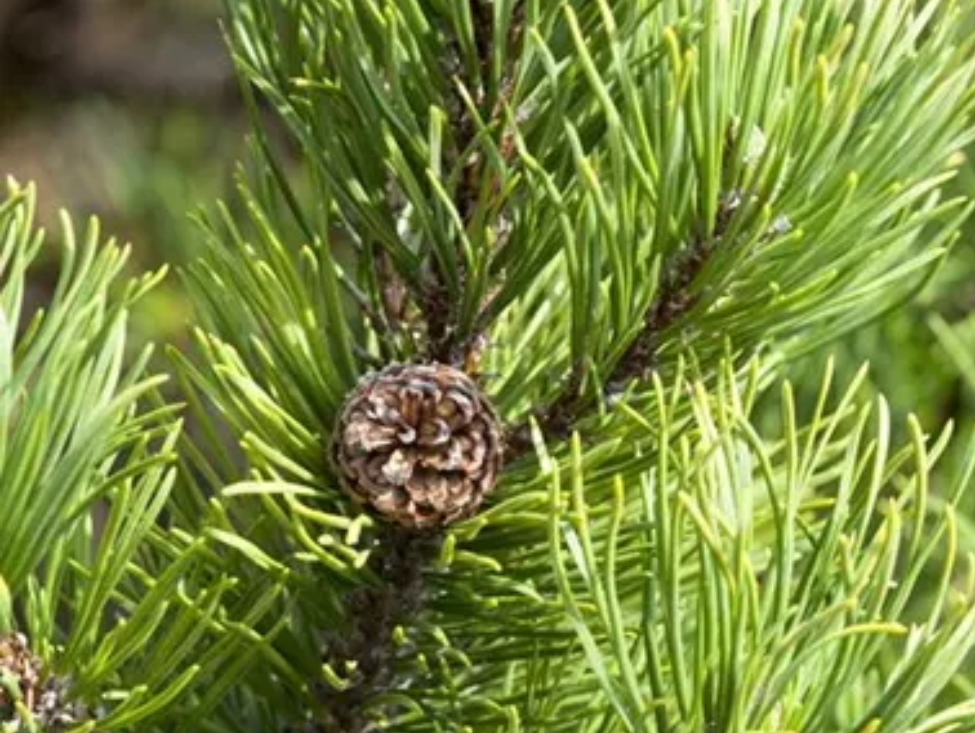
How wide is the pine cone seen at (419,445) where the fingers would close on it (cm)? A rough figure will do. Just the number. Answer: 3
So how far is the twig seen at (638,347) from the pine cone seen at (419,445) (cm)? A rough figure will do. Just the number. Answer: 5
